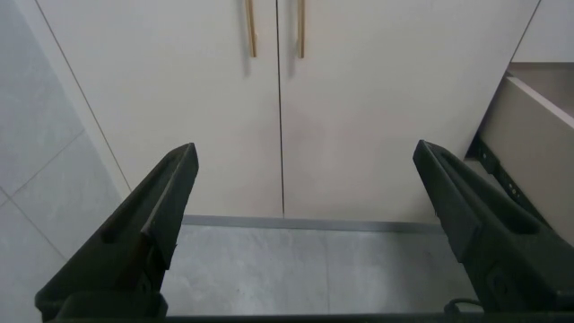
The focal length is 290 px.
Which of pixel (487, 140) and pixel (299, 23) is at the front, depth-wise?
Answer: pixel (299, 23)
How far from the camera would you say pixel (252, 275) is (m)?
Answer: 0.838
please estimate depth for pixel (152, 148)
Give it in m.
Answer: 0.690
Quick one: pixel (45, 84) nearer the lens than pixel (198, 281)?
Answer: yes
